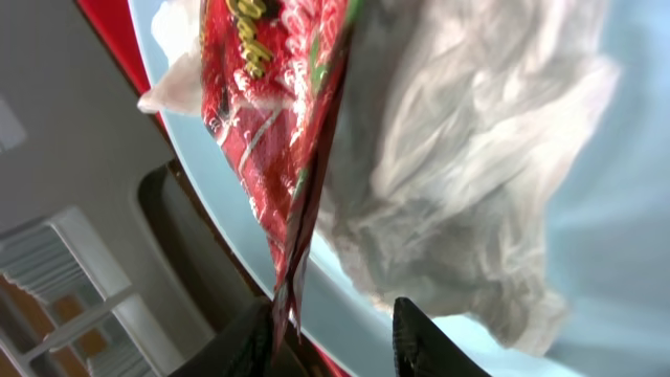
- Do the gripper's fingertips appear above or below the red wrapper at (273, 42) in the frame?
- Below
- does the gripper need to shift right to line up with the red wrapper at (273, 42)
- No
